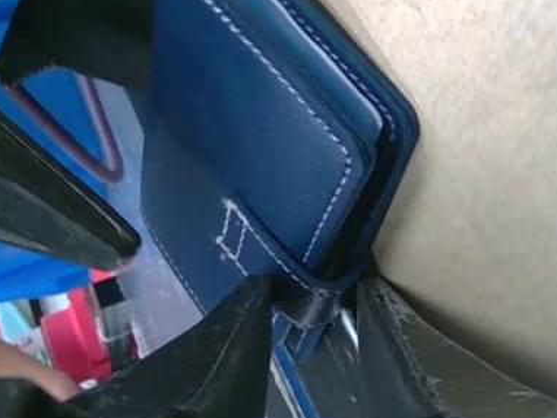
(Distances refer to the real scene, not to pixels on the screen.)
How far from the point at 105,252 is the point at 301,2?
6.8 centimetres

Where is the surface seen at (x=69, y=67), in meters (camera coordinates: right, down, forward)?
(-0.067, -0.045, 0.206)

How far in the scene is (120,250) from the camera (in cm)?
14.0

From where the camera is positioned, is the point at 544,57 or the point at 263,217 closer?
the point at 544,57

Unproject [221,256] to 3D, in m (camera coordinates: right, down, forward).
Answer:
(-0.015, 0.013, 0.172)

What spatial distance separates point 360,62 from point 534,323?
0.182 feet

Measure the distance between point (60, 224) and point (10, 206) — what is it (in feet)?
0.05

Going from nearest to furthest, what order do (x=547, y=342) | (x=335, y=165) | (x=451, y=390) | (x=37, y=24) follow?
1. (x=451, y=390)
2. (x=547, y=342)
3. (x=335, y=165)
4. (x=37, y=24)

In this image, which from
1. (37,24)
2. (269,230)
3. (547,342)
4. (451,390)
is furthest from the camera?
(37,24)

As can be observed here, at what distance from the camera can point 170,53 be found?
15.4cm

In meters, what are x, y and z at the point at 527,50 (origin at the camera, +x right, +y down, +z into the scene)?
(0.034, -0.021, 0.083)

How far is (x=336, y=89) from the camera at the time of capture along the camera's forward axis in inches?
4.70

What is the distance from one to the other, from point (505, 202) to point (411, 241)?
0.107 ft

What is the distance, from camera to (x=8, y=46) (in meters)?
0.22

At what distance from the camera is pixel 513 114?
89 millimetres

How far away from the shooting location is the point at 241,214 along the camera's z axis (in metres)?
0.15

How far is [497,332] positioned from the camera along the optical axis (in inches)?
4.37

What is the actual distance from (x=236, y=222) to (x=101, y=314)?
0.58 metres

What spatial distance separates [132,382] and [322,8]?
3.31 inches

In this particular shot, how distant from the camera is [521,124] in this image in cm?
8.9

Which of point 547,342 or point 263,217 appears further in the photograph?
point 263,217

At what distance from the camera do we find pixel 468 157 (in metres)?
0.10

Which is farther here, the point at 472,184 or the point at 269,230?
the point at 269,230
